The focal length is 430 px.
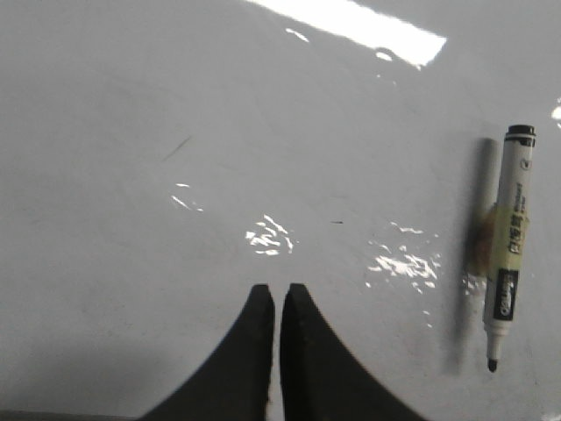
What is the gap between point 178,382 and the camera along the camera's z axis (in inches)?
7.87

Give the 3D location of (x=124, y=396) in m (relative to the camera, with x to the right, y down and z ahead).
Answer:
(-0.069, 0.090, 0.193)

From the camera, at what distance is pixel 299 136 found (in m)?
0.215

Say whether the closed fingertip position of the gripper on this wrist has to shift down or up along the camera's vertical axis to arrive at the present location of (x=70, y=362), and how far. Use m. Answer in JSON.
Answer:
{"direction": "down", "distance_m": 0.039}

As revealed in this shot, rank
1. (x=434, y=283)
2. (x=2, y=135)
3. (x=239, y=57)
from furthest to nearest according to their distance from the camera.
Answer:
(x=434, y=283) → (x=239, y=57) → (x=2, y=135)

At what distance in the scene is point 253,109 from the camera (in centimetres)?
20.7

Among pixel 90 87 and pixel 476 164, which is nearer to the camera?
pixel 90 87

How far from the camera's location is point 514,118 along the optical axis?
253mm

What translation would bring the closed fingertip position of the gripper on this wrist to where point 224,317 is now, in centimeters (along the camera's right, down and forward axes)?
(-2.6, 2.6, 8.9)

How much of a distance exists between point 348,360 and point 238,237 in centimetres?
13.2

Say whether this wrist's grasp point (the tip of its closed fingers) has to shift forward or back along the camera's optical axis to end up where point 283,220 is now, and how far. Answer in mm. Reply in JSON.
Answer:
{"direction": "forward", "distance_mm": 96}

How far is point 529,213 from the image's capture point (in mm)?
256

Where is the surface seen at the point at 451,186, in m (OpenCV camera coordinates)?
(0.096, -0.004, 0.245)

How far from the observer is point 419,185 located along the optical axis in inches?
9.39

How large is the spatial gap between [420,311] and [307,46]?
15.2 centimetres

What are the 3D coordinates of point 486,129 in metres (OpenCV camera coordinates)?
(0.117, -0.036, 0.249)

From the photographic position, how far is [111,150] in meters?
0.188

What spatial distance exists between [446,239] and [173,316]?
15.1 cm

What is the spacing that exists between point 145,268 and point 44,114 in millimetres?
77

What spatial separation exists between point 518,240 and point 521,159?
4.5 centimetres

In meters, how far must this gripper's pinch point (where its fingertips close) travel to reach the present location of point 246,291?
0.094

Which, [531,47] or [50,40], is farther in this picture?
[531,47]

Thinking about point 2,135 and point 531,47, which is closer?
point 2,135

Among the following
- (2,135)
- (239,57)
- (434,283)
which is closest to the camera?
(2,135)

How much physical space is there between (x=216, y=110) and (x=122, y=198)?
58 mm

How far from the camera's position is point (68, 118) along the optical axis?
0.183m

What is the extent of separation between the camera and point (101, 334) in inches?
7.45
